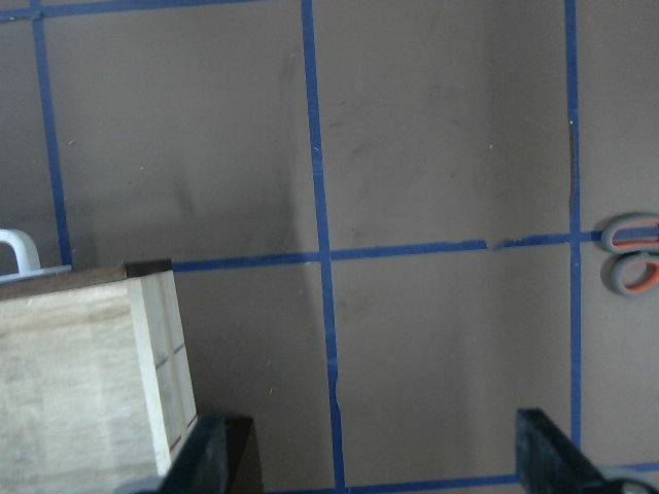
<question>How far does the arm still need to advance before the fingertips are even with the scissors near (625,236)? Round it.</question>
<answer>30 cm.</answer>
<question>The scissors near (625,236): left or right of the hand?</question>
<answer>Right.</answer>
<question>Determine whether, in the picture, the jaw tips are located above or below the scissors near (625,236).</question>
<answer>Below.</answer>
